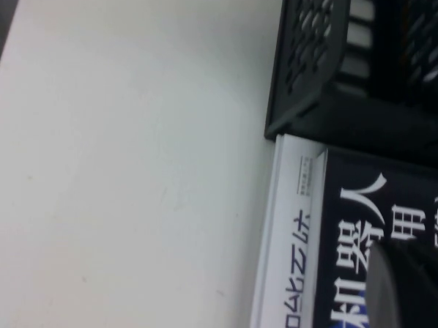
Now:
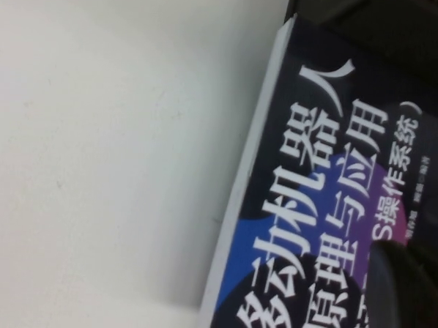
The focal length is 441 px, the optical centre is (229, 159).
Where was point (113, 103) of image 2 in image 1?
[123, 203]
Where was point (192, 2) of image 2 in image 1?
[184, 105]
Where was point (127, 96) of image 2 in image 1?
[135, 194]
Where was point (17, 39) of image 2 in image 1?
[42, 163]
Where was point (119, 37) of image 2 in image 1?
[124, 146]
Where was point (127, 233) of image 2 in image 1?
[144, 315]
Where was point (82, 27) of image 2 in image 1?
[94, 143]
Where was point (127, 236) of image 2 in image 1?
[144, 318]
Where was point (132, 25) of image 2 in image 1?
[135, 134]
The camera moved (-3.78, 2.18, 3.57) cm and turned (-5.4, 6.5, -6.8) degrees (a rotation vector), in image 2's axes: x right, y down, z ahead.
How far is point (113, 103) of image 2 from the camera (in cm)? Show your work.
In image 1: (123, 203)
Lens distortion: small
Corrected for the turn = (123, 203) rotated by (5.4, -6.5, 6.8) degrees = (67, 146)
Parallax in x = 67 − 113 = -46 px
Pixels from centre = 67 − 229 = -162 px
Depth = (focal length × move right − pixels from centre × move ahead) ÷ parallax = (441 × (-3.78) − (-162) × 3.57) ÷ (-46) = (-1666.98 − (-578.34)) ÷ (-46) = -1088.64 ÷ (-46) = 23.7 cm
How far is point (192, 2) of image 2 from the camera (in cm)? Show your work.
In image 1: (184, 105)
Lens distortion: small
Corrected for the turn = (184, 105) rotated by (5.4, -6.5, 6.8) degrees = (141, 53)
Parallax in x = 141 − 192 = -51 px
Pixels from centre = 141 − 229 = -88 px
Depth = (focal length × move right − pixels from centre × move ahead) ÷ parallax = (441 × (-3.78) − (-88) × 3.57) ÷ (-51) = (-1666.98 − (-314.16)) ÷ (-51) = -1352.82 ÷ (-51) = 26.5 cm
